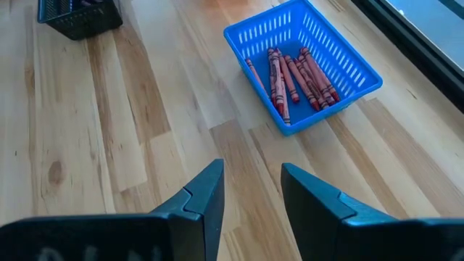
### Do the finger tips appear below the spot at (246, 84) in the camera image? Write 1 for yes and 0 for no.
1

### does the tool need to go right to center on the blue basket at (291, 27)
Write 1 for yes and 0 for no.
1

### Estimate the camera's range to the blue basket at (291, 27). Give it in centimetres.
31.5 cm

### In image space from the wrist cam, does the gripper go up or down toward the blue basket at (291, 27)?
Up

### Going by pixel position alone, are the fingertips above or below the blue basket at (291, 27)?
Below

